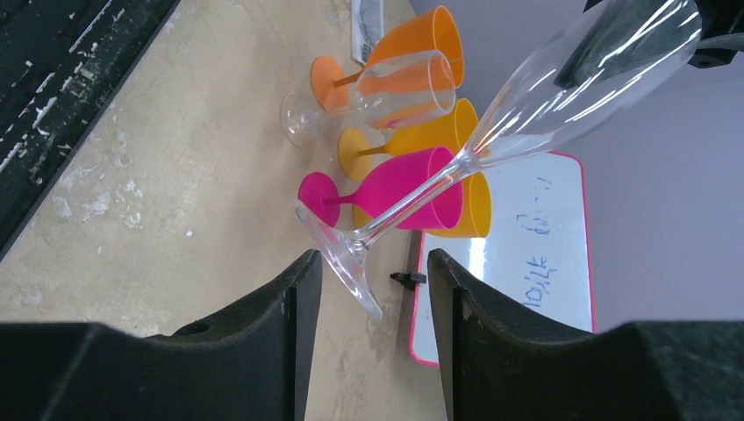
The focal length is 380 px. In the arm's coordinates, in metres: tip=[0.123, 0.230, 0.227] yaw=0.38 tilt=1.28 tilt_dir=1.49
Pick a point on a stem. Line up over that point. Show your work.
Stem: pixel (461, 167)
Where the gripper would land: (118, 260)
Offset right in the picture ≈ 0.051 m
Offset up in the picture ≈ 0.044 m
Picture right, in the arm's axes = (cos(yaw), sin(yaw)) = (cos(0.38), sin(0.38)) = (0.929, 0.371)
Picture up, in the arm's axes = (-sin(yaw), cos(yaw)) = (-0.371, 0.929)
Move = offset right × picture right + offset up × picture up = 0.051 × (0.929, 0.371) + 0.044 × (-0.371, 0.929) = (0.031, 0.060) m
Target = tip + move = (0.123, 0.230) + (0.031, 0.060) = (0.154, 0.290) m
Length of the move = √(0.031² + 0.060²) = 0.068 m
Lined up to begin with (within 0.02 m)? 0.068 ≥ 0.02, so no
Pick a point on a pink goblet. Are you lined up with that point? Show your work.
Pink goblet: pixel (406, 170)
Where the gripper would land: (118, 260)
Offset right in the picture ≈ 0.180 m
Offset up in the picture ≈ 0.086 m
Picture right, in the arm's axes = (cos(yaw), sin(yaw)) = (cos(0.38), sin(0.38)) = (0.929, 0.371)
Picture up, in the arm's axes = (-sin(yaw), cos(yaw)) = (-0.371, 0.929)
Move = offset right × picture right + offset up × picture up = 0.180 × (0.929, 0.371) + 0.086 × (-0.371, 0.929) = (0.135, 0.147) m
Target = tip + move = (0.123, 0.230) + (0.135, 0.147) = (0.258, 0.377) m
Length of the move = √(0.135² + 0.147²) = 0.200 m
Lined up (within 0.02 m)? 0.200 ≥ 0.02, so no
